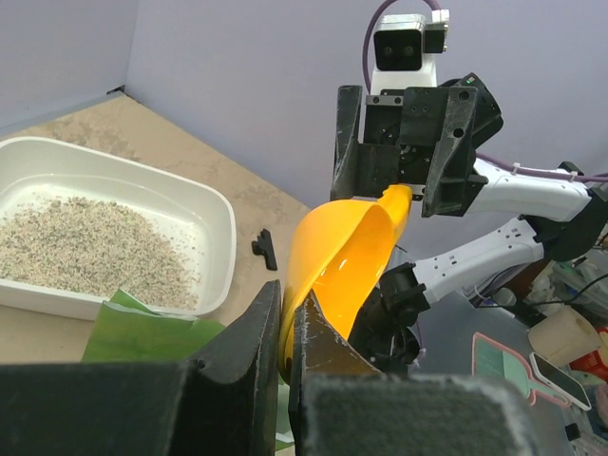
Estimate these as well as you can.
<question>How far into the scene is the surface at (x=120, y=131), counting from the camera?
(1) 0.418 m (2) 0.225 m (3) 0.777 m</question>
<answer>(3)</answer>
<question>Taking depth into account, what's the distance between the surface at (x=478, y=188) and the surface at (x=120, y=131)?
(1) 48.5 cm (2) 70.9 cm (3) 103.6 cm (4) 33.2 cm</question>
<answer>(2)</answer>
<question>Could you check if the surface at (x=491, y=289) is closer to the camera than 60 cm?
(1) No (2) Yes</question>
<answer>(1)</answer>
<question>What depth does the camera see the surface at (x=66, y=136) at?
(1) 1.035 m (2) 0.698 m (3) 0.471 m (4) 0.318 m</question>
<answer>(2)</answer>
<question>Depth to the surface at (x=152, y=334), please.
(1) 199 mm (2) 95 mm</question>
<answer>(1)</answer>
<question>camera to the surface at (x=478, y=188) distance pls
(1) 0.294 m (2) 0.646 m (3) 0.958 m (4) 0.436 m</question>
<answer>(4)</answer>
